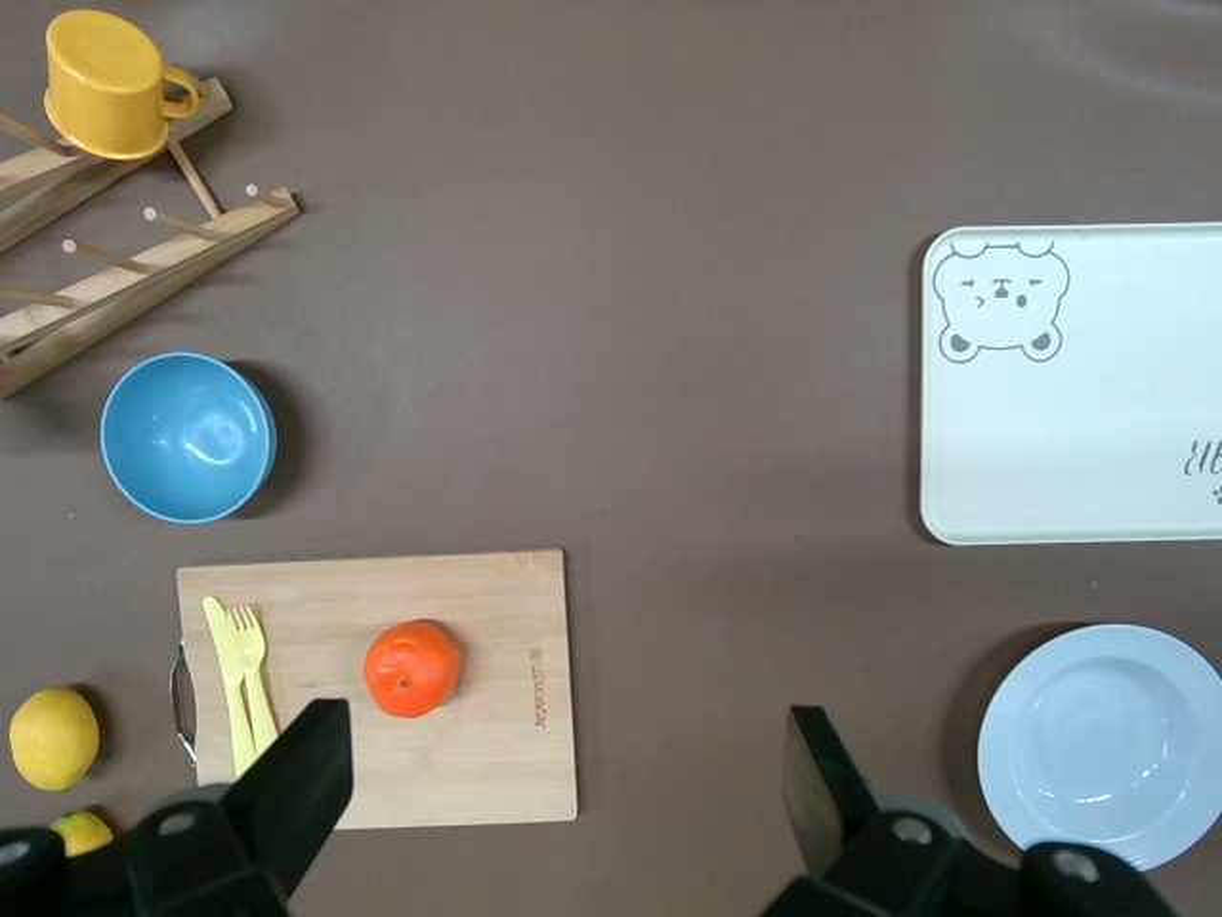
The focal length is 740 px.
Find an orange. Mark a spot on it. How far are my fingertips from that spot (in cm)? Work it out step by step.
Where the fingertips would meet: at (570, 746), depth ≈ 16.4 cm
Orange: at (413, 669), depth ≈ 57.9 cm
Forward = object depth − fingertip depth = 57.9 − 16.4 = 41.5 cm
Right of the fingertips ≈ -14.9 cm
Down from the fingertips ≈ 9.7 cm
Total distance = √(forward² + right² + down²) = √(41.5² + (-14.9)² + 9.7²) = 45.1 cm
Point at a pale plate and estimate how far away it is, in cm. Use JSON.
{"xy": [1012, 747], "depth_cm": 63.3}
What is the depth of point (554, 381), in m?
0.63
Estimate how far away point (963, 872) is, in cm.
10.1
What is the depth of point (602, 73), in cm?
60.9
